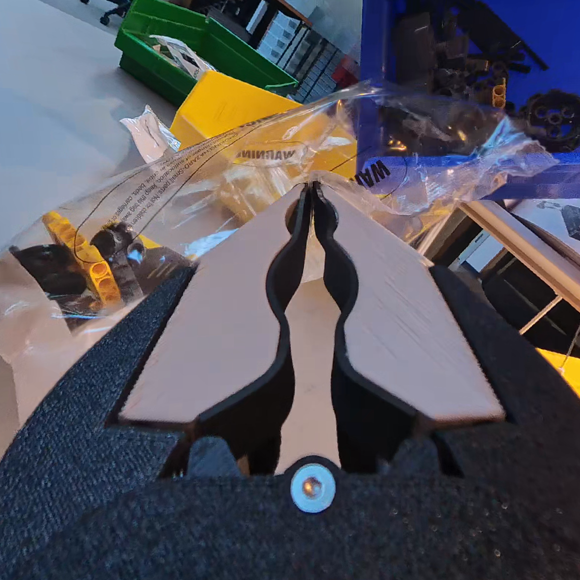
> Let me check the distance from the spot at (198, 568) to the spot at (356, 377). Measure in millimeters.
Around 34 millimeters.
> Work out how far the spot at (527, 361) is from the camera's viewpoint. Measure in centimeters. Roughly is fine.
The spot at (527, 361) sits about 7 centimeters away.
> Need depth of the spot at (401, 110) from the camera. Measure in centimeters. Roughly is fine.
Approximately 15 centimeters.
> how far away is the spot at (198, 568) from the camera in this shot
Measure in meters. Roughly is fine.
I'd estimate 0.05 meters.
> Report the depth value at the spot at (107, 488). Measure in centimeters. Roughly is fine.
6 centimeters, roughly.
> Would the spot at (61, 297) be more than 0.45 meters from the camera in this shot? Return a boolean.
false
